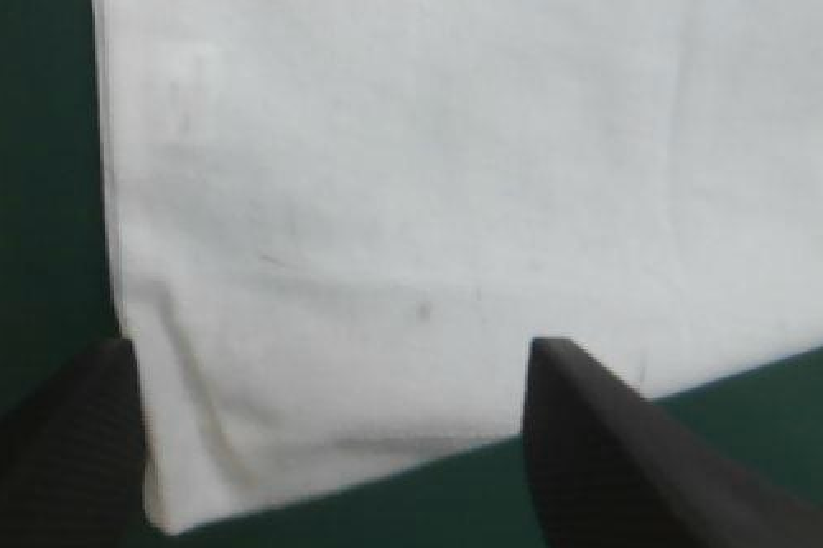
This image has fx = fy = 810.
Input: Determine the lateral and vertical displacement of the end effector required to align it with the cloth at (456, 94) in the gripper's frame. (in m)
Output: 0.027 metres to the right, 0.027 metres up
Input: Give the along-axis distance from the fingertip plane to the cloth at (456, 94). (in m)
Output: 0.072 metres
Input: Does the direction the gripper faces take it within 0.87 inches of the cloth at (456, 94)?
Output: nope
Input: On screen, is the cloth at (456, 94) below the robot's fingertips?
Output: nope
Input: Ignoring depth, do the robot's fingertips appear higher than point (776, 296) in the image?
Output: nope
